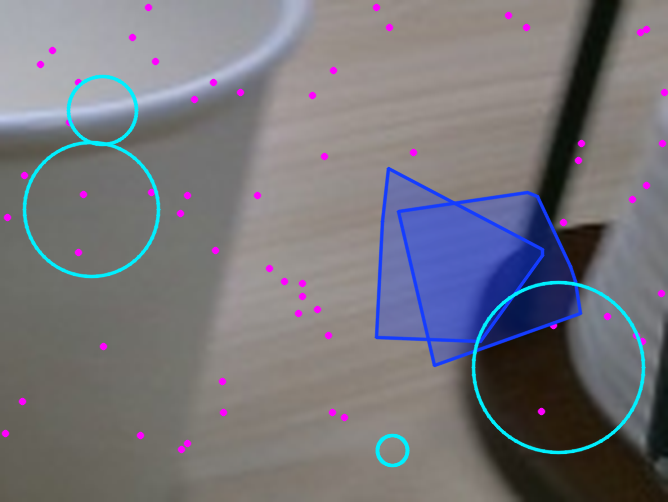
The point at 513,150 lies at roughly 29 centimetres from the camera.
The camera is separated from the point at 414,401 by 20 centimetres.
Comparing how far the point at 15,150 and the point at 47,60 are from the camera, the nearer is the point at 15,150.
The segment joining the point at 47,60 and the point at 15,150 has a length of 7 centimetres.
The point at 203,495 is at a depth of 17 centimetres.
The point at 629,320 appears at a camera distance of 18 centimetres.
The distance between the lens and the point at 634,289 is 18 centimetres.
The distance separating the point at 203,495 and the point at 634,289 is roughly 8 centimetres.
